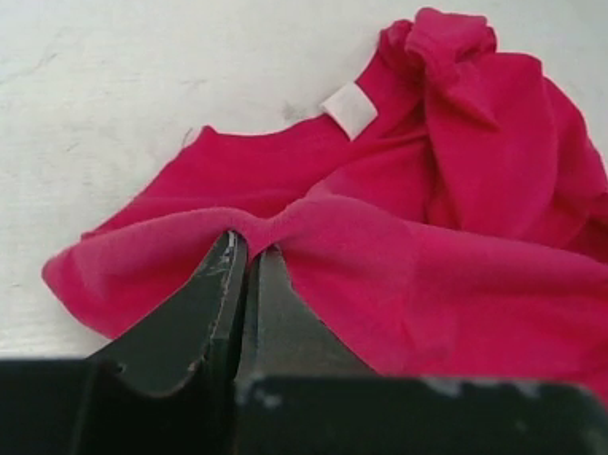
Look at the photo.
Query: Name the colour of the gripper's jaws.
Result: The gripper's jaws are black.
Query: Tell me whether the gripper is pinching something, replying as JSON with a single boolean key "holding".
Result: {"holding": true}
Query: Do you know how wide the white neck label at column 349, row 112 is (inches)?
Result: 1.1
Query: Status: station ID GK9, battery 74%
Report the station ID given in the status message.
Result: Station ID GK9
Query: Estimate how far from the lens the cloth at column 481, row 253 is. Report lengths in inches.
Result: 12.6
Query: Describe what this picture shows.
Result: A dark gripper pinches a fold of a crumpled pinkish-red garment with a small white tag, lying on a pale surface.
